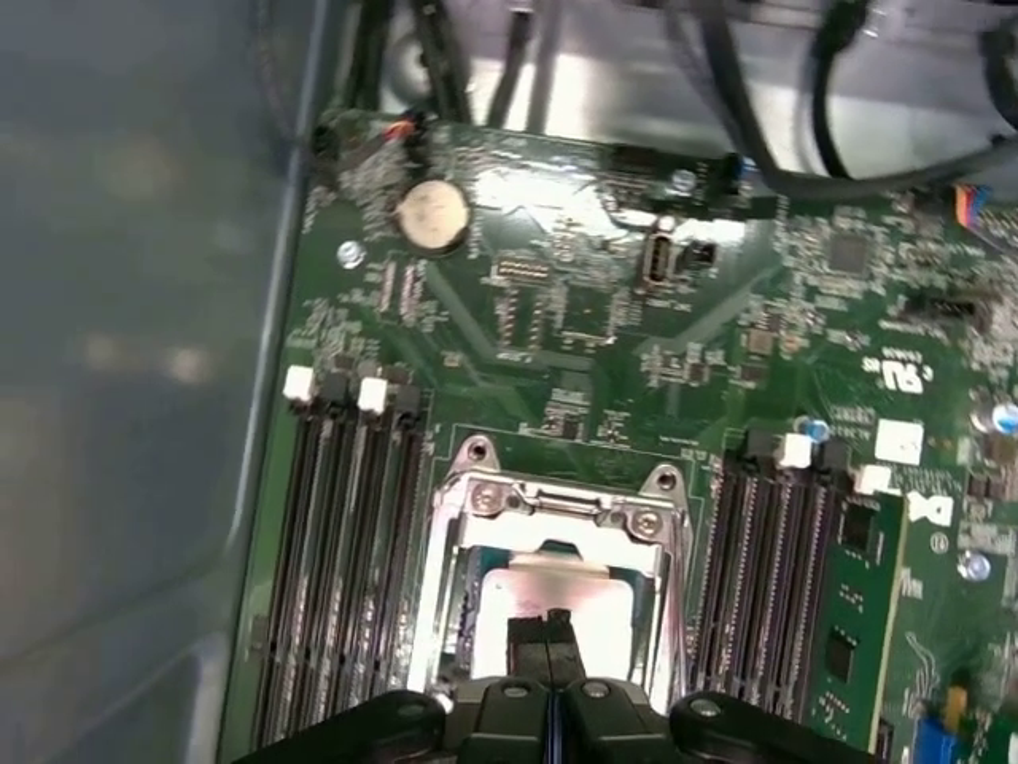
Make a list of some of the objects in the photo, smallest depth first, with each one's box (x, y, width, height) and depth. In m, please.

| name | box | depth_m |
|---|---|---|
| black cable | [690, 0, 328, 201] | 0.135 |
| black memory slot | [792, 485, 49, 238] | 0.178 |
| black memory slot | [760, 473, 50, 240] | 0.179 |
| black memory slot | [735, 482, 54, 222] | 0.180 |
| black memory slot | [719, 476, 51, 221] | 0.181 |
| black memory slot | [694, 455, 57, 234] | 0.181 |
| black memory slot | [253, 412, 70, 336] | 0.182 |
| black memory slot | [329, 412, 62, 301] | 0.183 |
| black memory slot | [275, 417, 65, 323] | 0.183 |
| black memory slot | [291, 409, 64, 322] | 0.183 |
| black memory slot | [369, 422, 54, 274] | 0.184 |
| green motherboard | [221, 113, 797, 649] | 0.185 |
| black cable | [811, 0, 59, 178] | 0.191 |
| black cable | [409, 0, 63, 124] | 0.198 |
| black cable | [487, 10, 46, 117] | 0.204 |
| black cable | [342, 0, 52, 111] | 0.205 |

